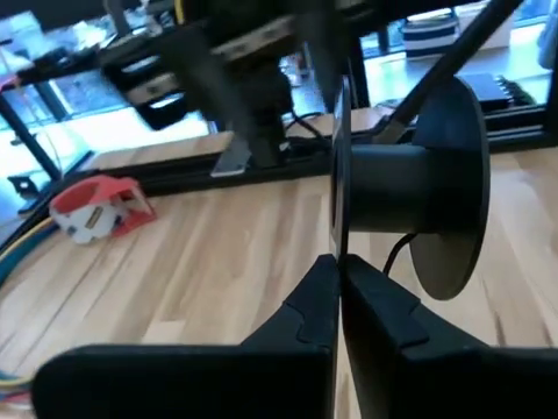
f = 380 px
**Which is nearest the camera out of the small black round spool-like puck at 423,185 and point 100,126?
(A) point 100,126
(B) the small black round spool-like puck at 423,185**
B

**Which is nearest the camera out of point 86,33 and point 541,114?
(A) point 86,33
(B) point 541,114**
B

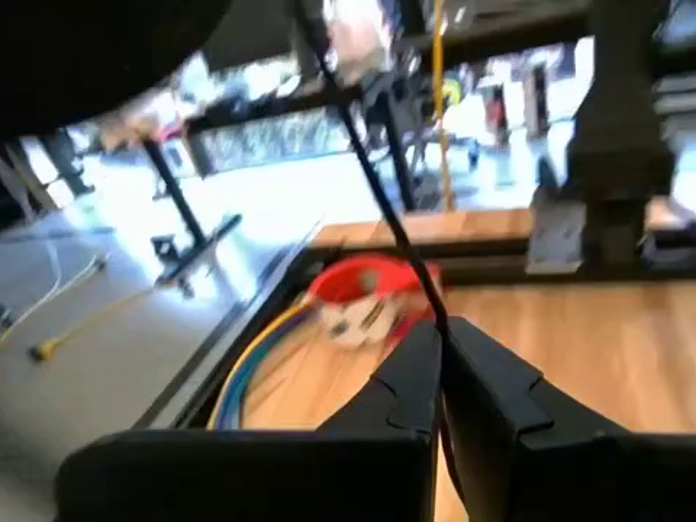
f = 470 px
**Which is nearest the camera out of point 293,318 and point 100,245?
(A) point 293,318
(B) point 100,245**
A

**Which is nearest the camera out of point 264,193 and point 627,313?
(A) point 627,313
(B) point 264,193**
A

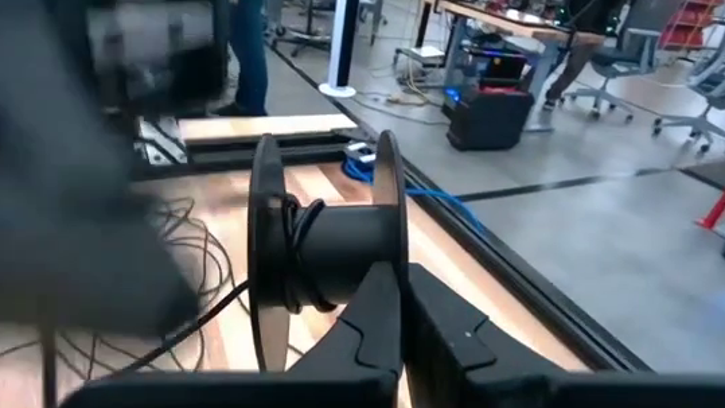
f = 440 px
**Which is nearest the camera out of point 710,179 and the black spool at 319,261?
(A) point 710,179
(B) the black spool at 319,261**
B

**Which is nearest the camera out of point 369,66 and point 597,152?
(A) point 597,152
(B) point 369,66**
A

